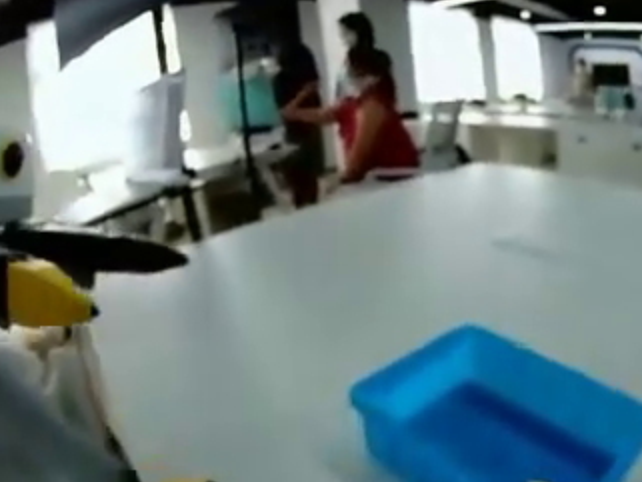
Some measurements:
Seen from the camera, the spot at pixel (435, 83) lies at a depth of 4.919 metres.
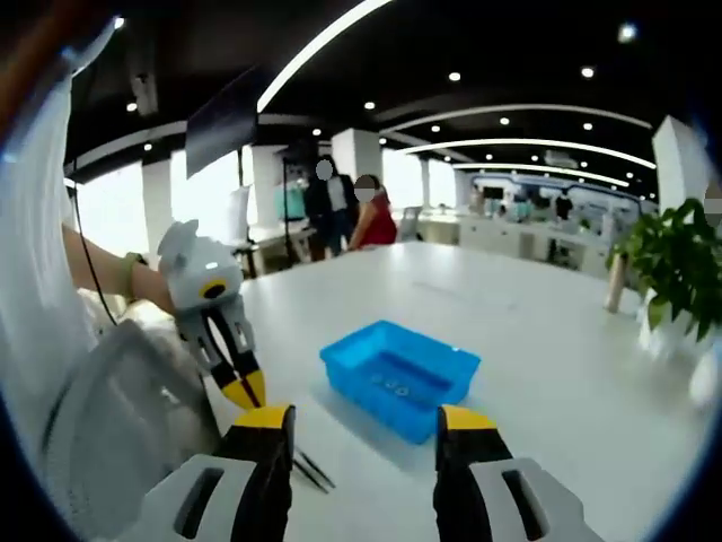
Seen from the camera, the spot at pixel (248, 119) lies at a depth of 0.643 metres.
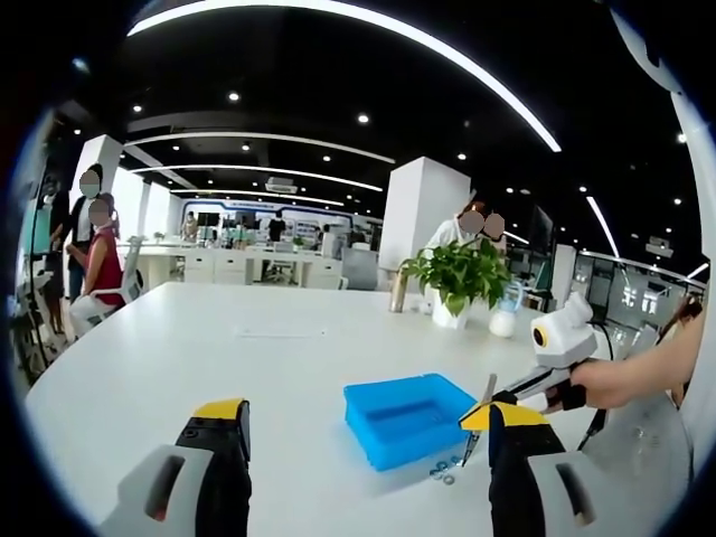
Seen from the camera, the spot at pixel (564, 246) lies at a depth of 4.600 metres.
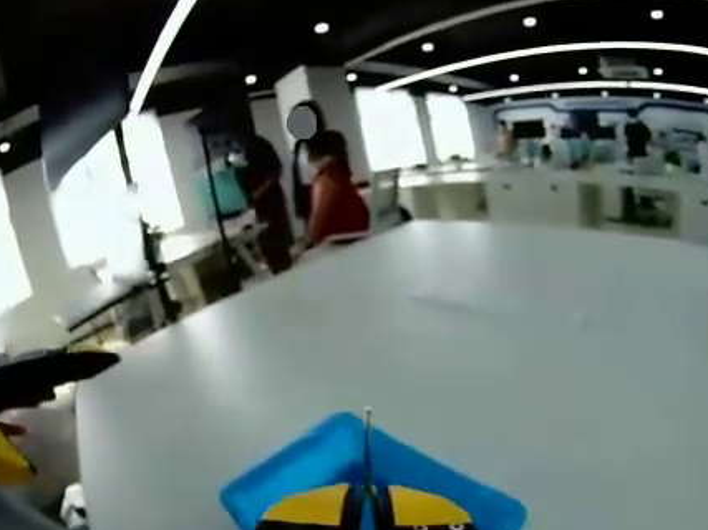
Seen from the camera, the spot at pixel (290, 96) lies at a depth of 3.798 metres.
